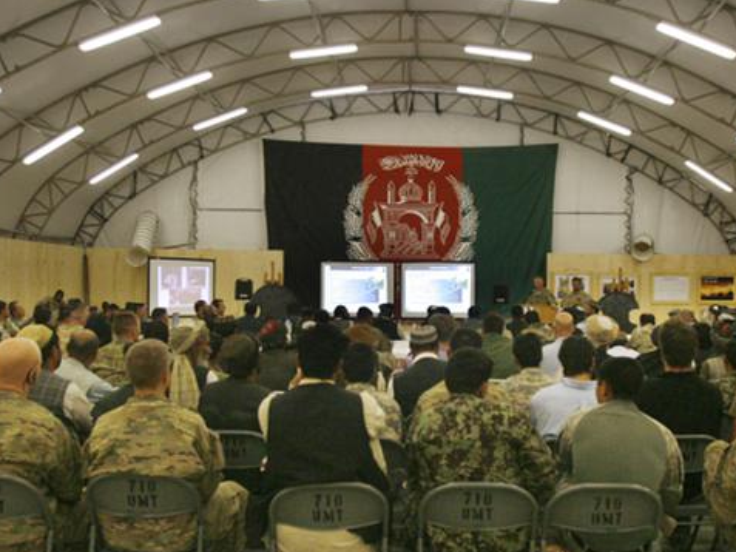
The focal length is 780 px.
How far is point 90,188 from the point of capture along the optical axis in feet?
60.2

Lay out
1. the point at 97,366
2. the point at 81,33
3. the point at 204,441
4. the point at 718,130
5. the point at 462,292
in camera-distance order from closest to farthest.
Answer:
1. the point at 204,441
2. the point at 97,366
3. the point at 81,33
4. the point at 718,130
5. the point at 462,292

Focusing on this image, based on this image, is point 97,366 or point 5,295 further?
point 5,295

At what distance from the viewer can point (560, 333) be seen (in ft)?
24.3

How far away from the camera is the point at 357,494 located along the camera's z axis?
3194 millimetres

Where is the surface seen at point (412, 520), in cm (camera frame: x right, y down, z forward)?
(21, 111, 353)

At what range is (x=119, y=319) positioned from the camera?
6.13m

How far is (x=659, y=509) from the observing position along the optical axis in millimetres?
3067

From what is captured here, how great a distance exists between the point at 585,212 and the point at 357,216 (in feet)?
18.4

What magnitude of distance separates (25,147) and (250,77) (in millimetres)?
4433

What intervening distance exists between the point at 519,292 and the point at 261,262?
20.2 feet

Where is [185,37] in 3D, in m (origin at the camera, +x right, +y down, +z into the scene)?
(-3.01, -3.97, 13.25)

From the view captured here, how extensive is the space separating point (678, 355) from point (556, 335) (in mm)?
3249

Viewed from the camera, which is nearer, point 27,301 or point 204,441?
point 204,441

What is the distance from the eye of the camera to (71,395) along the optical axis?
14.8 feet

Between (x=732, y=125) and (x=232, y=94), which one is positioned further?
(x=232, y=94)

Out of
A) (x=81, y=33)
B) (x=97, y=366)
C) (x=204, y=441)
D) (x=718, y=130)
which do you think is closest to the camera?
(x=204, y=441)

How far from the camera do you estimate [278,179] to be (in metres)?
18.6

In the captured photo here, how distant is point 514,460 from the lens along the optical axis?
3.32 m

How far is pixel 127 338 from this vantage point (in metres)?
6.21

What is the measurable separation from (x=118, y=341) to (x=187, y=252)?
12362 mm

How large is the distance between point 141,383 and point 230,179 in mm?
16075

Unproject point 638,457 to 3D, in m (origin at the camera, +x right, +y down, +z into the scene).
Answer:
(1.19, 0.80, 3.36)
